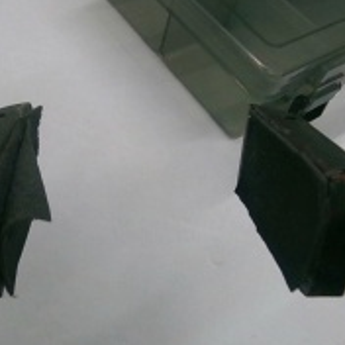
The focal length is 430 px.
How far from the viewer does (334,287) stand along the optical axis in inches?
3.57

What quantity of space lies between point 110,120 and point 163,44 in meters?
0.053

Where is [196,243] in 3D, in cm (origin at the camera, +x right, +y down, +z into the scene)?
(0.9, 2.9, 17.9)

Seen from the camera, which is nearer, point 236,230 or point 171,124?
point 236,230

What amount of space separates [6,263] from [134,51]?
0.170 m

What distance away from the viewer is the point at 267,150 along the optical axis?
10.3 centimetres

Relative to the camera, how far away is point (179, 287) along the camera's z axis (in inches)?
6.57

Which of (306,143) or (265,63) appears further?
(265,63)

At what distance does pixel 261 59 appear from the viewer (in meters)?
0.176

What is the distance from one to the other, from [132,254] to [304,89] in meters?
0.107

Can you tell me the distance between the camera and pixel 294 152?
92 mm

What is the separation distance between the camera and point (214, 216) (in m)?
0.188

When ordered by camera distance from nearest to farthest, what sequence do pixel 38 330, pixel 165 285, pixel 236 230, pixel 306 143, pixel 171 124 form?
pixel 306 143 → pixel 38 330 → pixel 165 285 → pixel 236 230 → pixel 171 124

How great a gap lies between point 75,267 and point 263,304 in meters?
0.075

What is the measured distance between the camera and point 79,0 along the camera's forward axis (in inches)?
9.56

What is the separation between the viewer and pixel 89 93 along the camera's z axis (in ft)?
0.682

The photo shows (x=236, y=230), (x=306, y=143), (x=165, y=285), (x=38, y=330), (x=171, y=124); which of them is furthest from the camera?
(x=171, y=124)

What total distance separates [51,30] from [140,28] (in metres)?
0.049

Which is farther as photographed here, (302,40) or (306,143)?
(302,40)

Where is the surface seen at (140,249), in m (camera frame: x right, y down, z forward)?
(-0.013, 0.031, 0.171)

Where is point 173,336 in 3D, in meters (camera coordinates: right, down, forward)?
(0.000, 0.060, 0.157)

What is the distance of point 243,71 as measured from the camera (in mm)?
183

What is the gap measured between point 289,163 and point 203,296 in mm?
89
